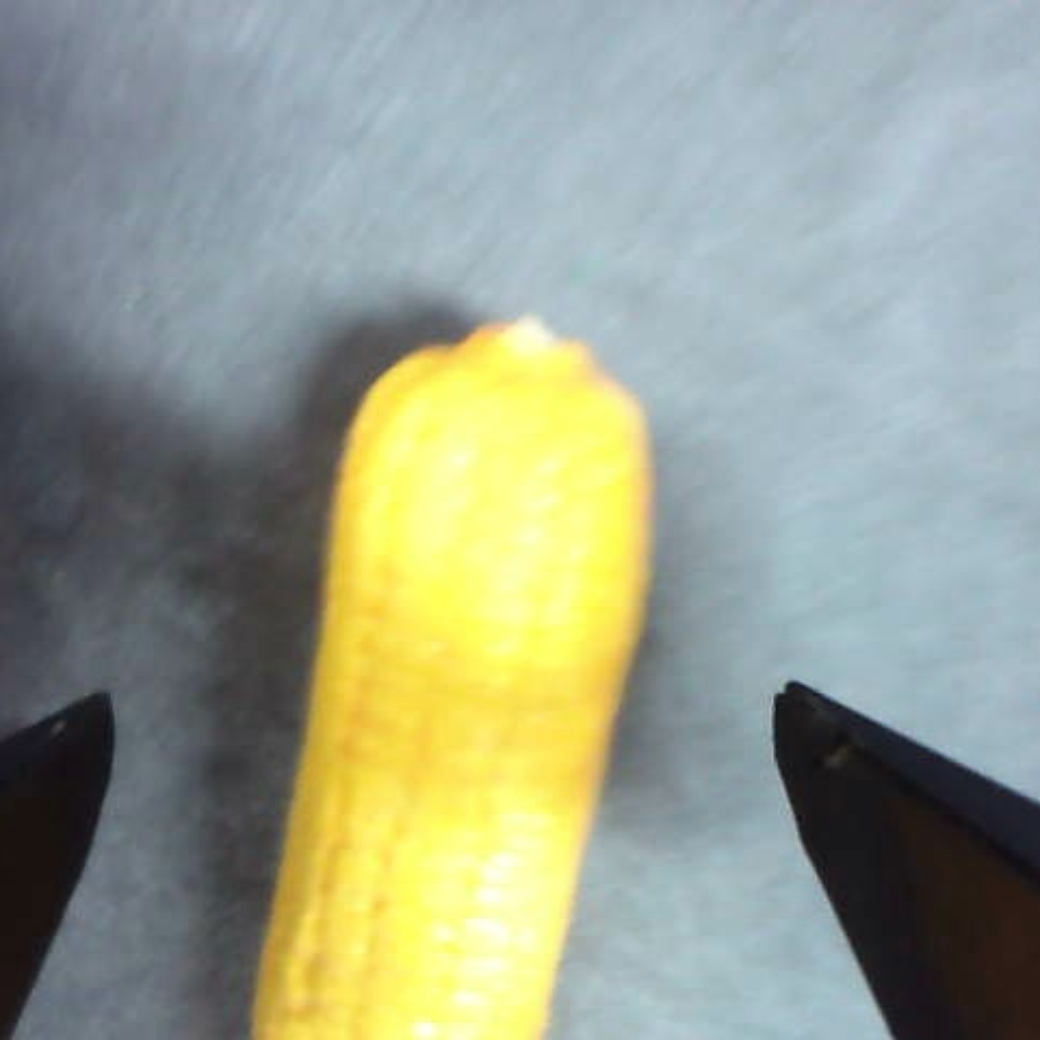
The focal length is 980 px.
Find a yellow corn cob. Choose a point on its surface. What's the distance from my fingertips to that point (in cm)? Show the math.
Where the fingertips would meet: pixel (447, 720), depth ~ 13.3 cm
Yellow corn cob: pixel (486, 575), depth ~ 11.4 cm
Ahead = object depth - fingertip depth = 11.4 - 13.3 = -1.9 cm
Right of the fingertips ~ 0.5 cm
Down from the fingertips ~ -2.1 cm
Straight-line distance = sqrt(ahead**2 + right**2 + down**2) = sqrt((-1.9)**2 + 0.5**2 + (-2.1)**2) = 2.9 cm
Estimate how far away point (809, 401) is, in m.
0.161
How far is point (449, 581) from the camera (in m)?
0.115
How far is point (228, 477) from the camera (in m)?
0.154
